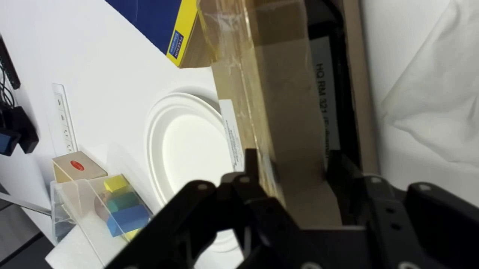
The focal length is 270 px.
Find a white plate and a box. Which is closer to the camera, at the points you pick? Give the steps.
White plate: at (187, 144), depth: about 38.1 cm
Box: at (75, 167), depth: about 60.4 cm
Depths: 38.1 < 60.4
Closer: white plate
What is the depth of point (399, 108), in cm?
20.1
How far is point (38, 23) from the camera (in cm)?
63.2
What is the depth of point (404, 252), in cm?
7.4
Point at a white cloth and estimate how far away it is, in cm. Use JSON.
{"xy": [429, 103], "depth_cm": 18.8}
